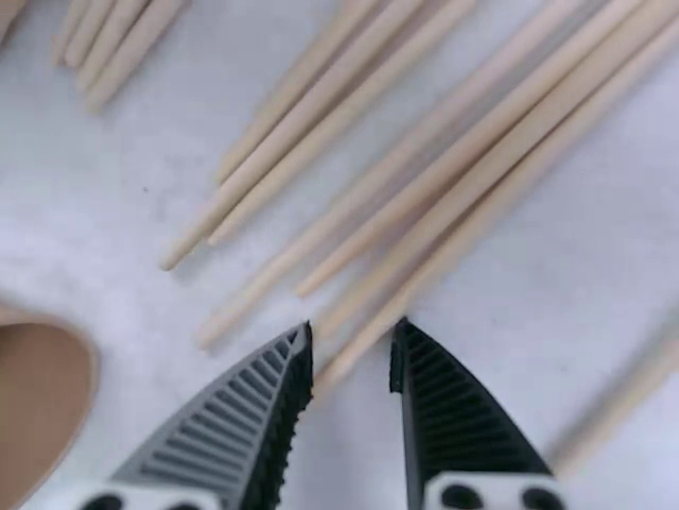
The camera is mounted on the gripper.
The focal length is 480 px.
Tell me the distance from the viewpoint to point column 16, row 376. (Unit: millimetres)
Approximately 178 millimetres
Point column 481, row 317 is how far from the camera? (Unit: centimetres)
Approximately 13.3 centimetres
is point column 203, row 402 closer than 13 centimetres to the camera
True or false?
True
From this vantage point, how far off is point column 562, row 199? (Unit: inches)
Approximately 4.8 inches
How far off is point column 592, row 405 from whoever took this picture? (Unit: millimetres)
Approximately 129 millimetres
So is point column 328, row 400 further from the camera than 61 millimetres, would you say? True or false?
True
